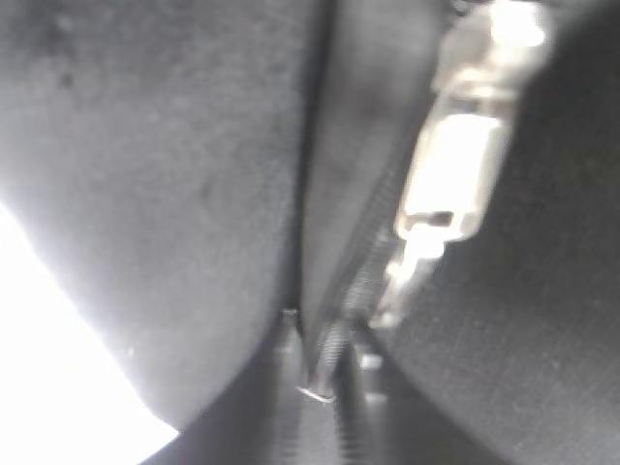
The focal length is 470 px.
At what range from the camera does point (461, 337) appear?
132mm

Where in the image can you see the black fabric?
[175,174]

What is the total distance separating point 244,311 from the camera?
5.64 inches

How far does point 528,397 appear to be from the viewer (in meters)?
0.134

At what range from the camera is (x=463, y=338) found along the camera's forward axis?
0.433 ft

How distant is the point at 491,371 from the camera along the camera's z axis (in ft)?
0.437
